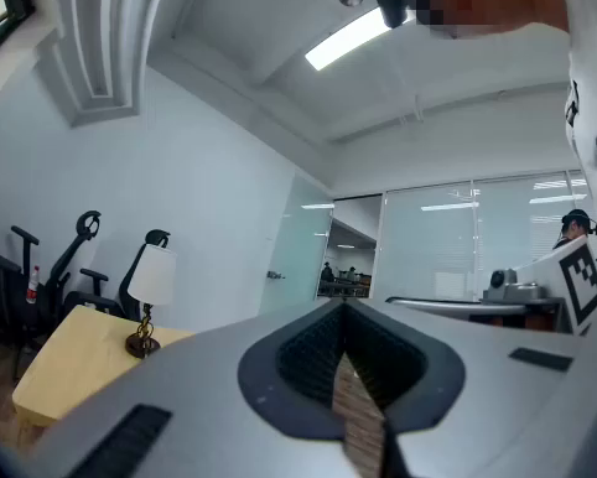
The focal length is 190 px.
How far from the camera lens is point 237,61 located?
1733mm

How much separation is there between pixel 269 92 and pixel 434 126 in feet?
7.67

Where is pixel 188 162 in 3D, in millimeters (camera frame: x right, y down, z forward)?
(-1069, -681, 1622)

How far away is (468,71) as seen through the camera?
1.02m

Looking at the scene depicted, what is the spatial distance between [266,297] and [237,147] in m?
1.72

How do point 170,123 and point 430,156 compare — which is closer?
point 170,123

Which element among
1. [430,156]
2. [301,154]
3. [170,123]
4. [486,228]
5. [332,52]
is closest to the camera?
[332,52]

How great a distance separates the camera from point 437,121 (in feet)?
5.74

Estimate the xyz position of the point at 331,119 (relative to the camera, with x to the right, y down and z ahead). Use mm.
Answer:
(457, -1860, 2513)

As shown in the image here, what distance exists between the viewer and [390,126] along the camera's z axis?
7.478 feet

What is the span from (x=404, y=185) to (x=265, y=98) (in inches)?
85.61

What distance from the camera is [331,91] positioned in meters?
2.00

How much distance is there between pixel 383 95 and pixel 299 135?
52.75 inches

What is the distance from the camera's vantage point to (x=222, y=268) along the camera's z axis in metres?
1.91

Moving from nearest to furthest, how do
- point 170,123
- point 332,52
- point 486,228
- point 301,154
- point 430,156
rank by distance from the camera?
point 332,52, point 486,228, point 170,123, point 430,156, point 301,154

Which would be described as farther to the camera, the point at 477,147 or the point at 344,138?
the point at 344,138

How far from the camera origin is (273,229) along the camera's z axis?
7.395 ft

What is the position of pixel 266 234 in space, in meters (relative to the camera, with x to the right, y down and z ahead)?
(-0.367, -0.047, 2.205)

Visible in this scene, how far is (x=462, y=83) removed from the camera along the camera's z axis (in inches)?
45.48

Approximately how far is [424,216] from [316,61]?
1.90m

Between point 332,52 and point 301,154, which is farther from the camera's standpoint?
point 301,154

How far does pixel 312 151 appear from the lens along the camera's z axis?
8.955ft

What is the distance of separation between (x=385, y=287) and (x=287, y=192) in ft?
5.40
